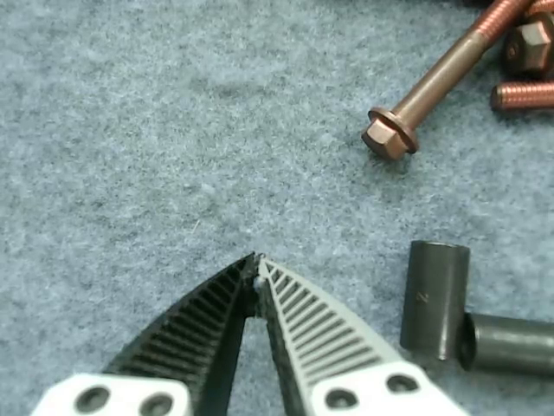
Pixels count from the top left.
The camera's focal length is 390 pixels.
(1) Can you tell how far the spot at pixel (518, 376) is from the camera?
Solution: 114 mm
(2) Estimate, in the real 3D scene, the distance from the spot at pixel (270, 40) to the spot at pixel (213, 48).
Solution: 22 mm
(3) Of the spot at pixel (270, 40) and the spot at pixel (486, 45), which has the smaller depth?
Solution: the spot at pixel (486, 45)
(4) From where this photo was taken, how far away is the spot at pixel (215, 142)?
Solution: 147 mm
